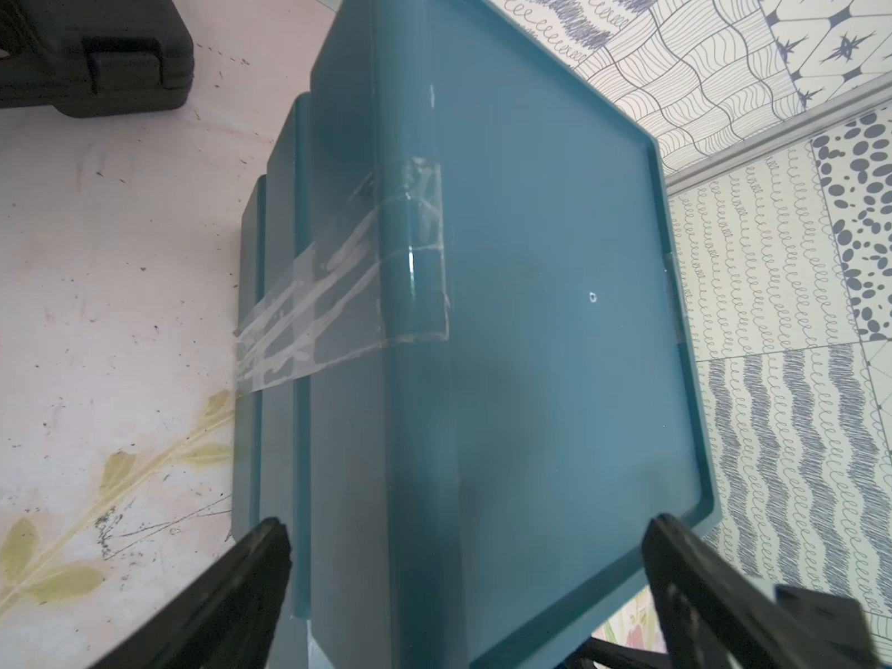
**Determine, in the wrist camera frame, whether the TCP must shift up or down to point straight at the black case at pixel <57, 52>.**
up

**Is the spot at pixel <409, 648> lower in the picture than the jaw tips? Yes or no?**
yes

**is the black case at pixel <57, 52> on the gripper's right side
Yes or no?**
no

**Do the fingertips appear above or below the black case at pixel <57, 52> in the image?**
below

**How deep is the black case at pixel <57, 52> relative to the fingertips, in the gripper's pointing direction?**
0.161 m

